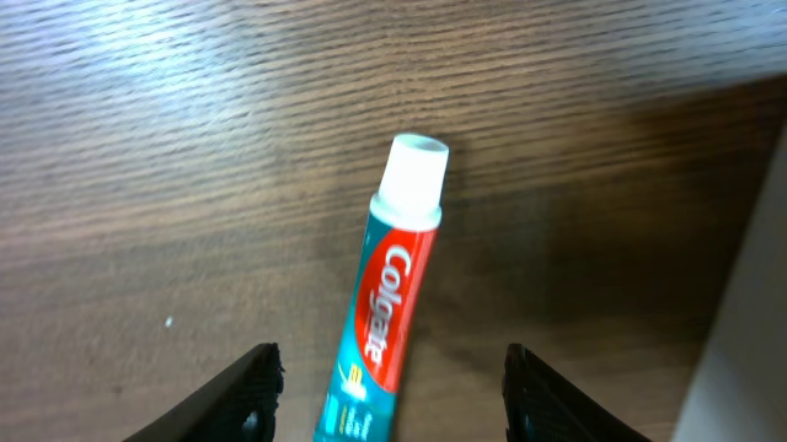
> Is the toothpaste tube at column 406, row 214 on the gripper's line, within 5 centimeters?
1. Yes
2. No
1
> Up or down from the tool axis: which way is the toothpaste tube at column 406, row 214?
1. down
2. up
2
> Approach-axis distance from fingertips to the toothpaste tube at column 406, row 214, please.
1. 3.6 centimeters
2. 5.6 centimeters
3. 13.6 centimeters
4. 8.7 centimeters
1
